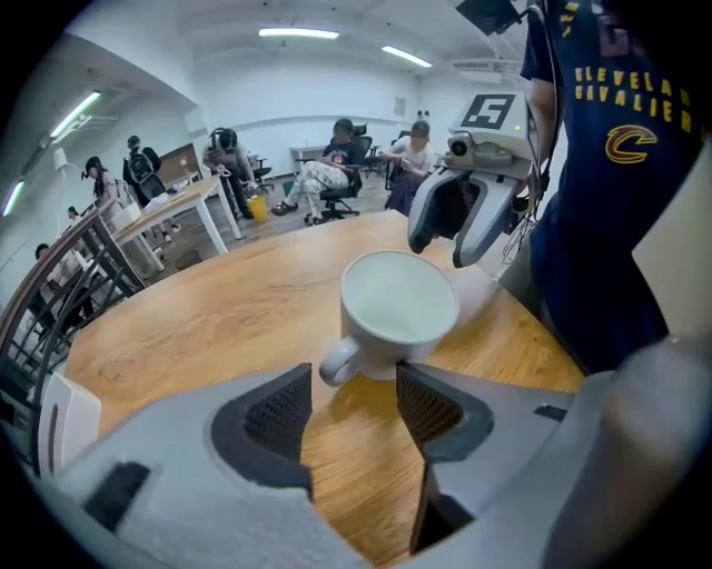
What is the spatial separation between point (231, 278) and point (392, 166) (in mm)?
2036

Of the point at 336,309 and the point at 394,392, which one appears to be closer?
the point at 394,392

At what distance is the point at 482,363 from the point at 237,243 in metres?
2.185

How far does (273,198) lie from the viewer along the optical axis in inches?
103.87

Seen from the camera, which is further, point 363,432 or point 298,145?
point 298,145

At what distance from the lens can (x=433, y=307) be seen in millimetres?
102

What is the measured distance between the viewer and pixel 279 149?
309.6cm

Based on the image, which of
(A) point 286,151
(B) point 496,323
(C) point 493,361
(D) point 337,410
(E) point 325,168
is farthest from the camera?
(A) point 286,151

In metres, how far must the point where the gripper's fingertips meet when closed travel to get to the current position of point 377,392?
0.066

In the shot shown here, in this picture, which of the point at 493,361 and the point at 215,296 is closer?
the point at 493,361

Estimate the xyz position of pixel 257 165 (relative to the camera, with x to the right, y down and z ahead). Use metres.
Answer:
(-2.076, -2.544, 2.846)

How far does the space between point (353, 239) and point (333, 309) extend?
0.551ft

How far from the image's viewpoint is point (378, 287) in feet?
0.371

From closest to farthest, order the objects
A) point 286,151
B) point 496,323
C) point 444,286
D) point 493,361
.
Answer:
point 444,286, point 493,361, point 496,323, point 286,151

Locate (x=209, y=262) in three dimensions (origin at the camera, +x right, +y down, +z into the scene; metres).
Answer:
(-0.284, -0.041, 0.268)

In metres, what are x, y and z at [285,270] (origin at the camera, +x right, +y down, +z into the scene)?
(-0.111, -0.021, 0.258)

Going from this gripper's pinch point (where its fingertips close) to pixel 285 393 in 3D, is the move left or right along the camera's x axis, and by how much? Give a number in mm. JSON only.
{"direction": "left", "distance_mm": 46}

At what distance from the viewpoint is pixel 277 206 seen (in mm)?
1368

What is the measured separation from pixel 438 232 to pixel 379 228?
18.6 centimetres

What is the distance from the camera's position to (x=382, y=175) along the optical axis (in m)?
3.729

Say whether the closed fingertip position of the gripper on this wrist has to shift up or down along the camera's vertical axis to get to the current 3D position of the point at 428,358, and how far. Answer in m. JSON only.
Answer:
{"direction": "down", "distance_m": 0.031}

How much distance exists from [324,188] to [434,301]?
1567mm

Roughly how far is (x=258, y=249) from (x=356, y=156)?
5.534 ft

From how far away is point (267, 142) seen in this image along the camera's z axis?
2852 millimetres

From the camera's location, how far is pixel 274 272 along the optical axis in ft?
0.829

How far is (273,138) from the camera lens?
2.844 meters

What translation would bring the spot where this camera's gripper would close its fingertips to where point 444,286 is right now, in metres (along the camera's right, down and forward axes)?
(0.055, -0.052, 0.000)
